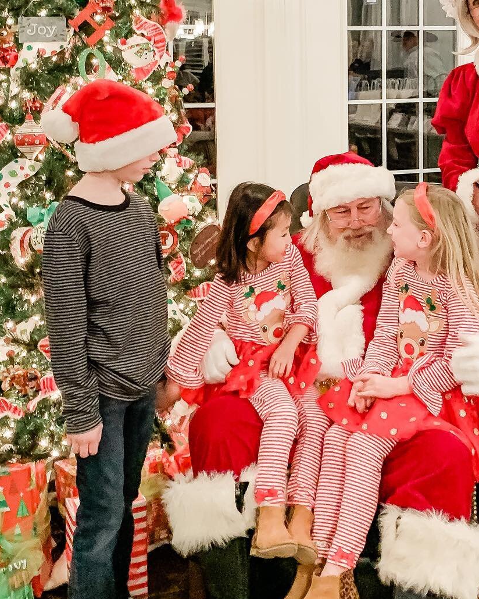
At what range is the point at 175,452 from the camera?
9.20 feet

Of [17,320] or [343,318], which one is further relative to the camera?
[17,320]

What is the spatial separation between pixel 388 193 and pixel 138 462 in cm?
89

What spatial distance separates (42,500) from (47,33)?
1286 millimetres

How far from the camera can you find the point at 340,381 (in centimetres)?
205

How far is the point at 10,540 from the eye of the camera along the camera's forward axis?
7.48 feet

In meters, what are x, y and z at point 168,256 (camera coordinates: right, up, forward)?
(-0.22, 0.13, 2.82)

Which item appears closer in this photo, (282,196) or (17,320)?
(282,196)

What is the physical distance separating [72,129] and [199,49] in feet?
7.17

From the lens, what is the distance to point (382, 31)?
13.9ft

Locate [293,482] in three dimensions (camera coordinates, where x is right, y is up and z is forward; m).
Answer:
(0.12, -0.39, 1.93)

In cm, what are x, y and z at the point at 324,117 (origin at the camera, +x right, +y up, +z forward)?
(40, 85, 418)

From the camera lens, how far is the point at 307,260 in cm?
235

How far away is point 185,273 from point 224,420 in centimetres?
93

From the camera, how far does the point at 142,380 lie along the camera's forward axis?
1.97 m

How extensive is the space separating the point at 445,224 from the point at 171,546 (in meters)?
1.38

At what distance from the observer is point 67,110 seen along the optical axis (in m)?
1.95

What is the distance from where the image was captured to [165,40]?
108 inches

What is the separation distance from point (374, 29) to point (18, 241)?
2.36m

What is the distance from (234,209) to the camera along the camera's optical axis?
214cm

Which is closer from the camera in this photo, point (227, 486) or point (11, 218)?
point (227, 486)
